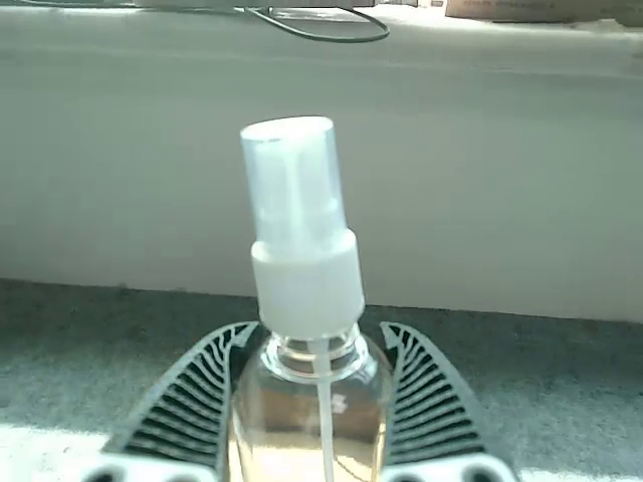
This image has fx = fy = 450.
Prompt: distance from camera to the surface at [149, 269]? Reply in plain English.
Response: I'd estimate 47.4 cm.

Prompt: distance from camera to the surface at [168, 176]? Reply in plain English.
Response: I'd estimate 41.9 cm.

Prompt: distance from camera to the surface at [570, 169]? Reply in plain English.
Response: I'd estimate 38.5 cm.

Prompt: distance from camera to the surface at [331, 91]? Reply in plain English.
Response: I'd estimate 37.0 cm.

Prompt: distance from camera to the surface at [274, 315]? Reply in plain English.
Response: I'd estimate 10.0 cm.

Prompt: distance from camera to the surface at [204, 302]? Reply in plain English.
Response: I'd estimate 46.8 cm.

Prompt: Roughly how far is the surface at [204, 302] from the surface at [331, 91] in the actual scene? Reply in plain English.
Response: ~24.7 cm

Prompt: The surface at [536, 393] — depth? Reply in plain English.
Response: The surface at [536, 393] sits about 37.2 cm away.

